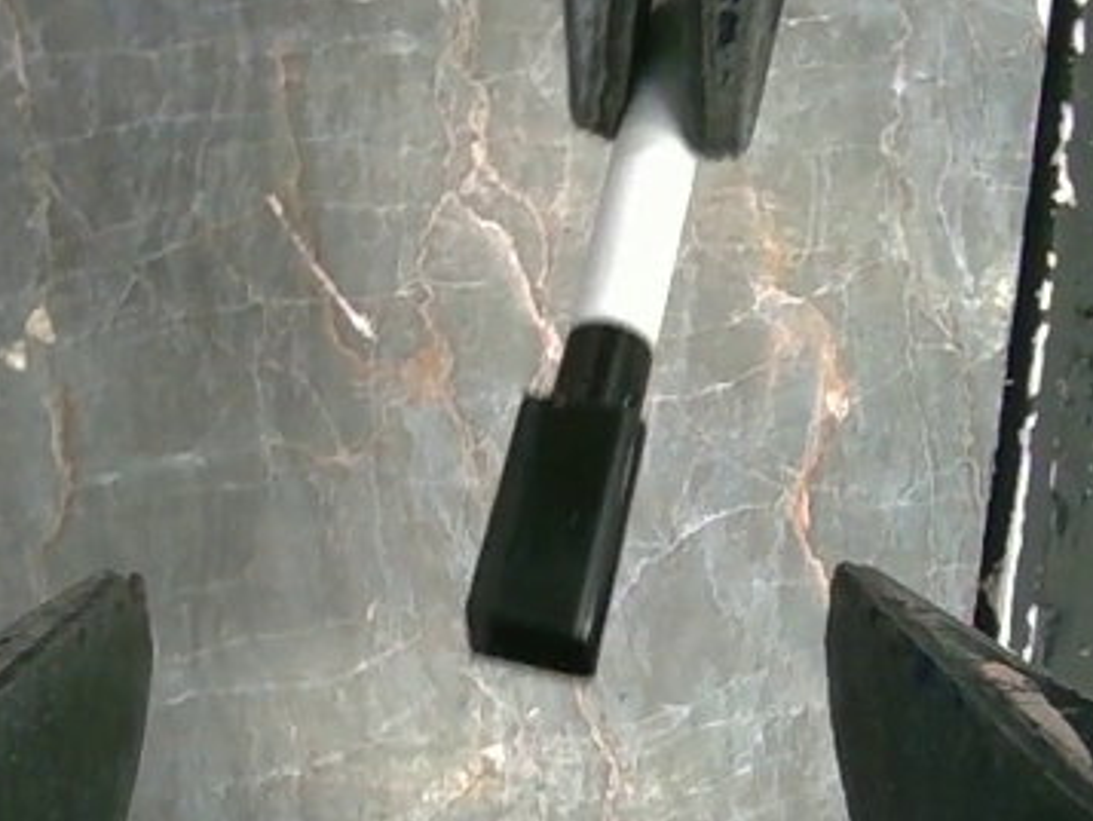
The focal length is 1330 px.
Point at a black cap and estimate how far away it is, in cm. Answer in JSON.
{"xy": [531, 614], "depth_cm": 11.4}
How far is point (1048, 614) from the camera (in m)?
0.31
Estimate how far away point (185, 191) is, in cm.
25.1
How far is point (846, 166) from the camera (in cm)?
29.2
